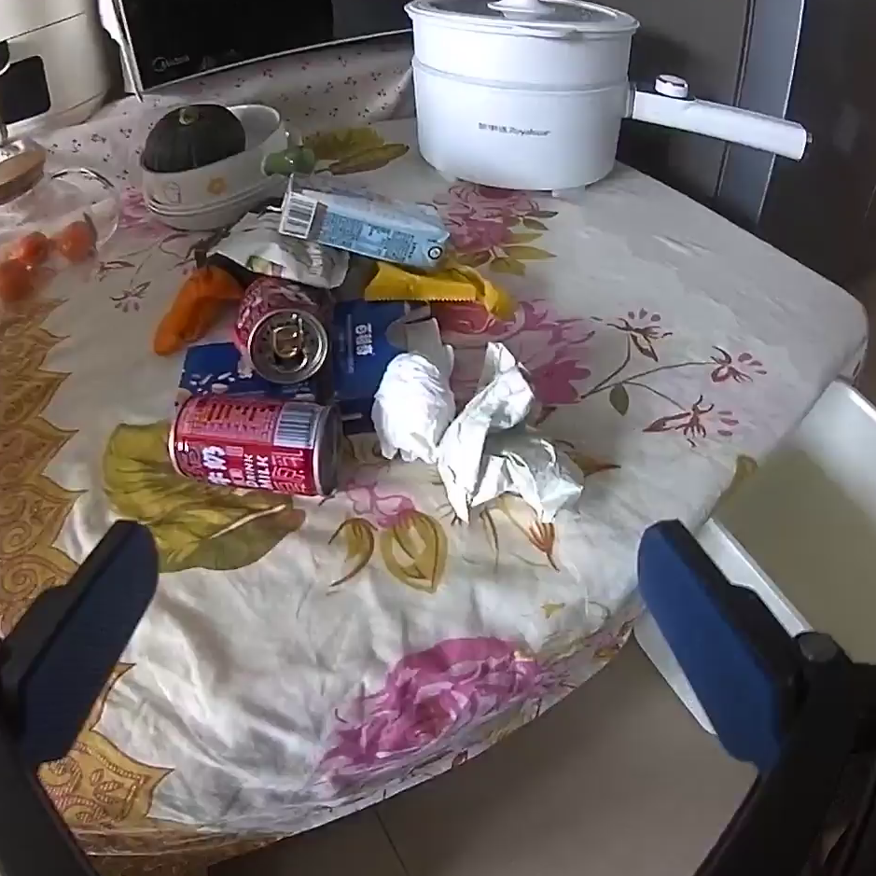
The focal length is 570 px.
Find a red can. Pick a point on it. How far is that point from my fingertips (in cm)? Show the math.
Where the fingertips would meet: at (395, 515), depth ≈ 13.1 cm
Red can: at (226, 440), depth ≈ 28.5 cm
Forward = object depth - fingertip depth = 28.5 - 13.1 = 15.4 cm
Right of the fingertips ≈ -8.7 cm
Down from the fingertips ≈ 0.4 cm
Straight-line distance = √(forward² + right² + down²) = √(15.4² + (-8.7)² + 0.4²) = 17.7 cm
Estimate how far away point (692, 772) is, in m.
0.396
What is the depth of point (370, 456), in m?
0.330
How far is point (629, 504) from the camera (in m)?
0.284
